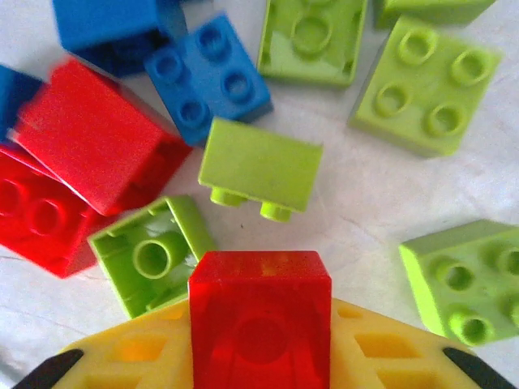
In the image, to move the lime brick seen at [448, 16] to the green brick seen at [249, 164], is the direction down or up? down
Compared to the green brick seen at [249, 164], is the lime brick seen at [448, 16] more to the left or to the right in this photo? right
what's the camera-frame offset from the lime brick seen at [448, 16] to the lime-green lego seen at [462, 267] (left/right, up/down, forward/back)? right 0 mm, down 79 mm, back 7 mm
With fingers that open to 8 mm, is the green brick seen at [249, 164] too wide for the gripper to close around it? Reply YES or NO. YES
